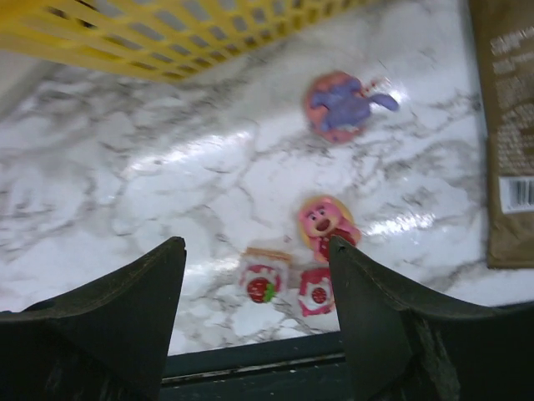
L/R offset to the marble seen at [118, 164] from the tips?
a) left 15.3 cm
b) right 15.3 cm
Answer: a
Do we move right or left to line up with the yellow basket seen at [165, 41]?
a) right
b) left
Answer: b
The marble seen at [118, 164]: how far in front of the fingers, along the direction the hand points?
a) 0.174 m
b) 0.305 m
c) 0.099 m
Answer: a
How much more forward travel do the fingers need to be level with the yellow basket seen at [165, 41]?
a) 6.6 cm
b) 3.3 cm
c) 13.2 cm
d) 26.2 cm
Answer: c
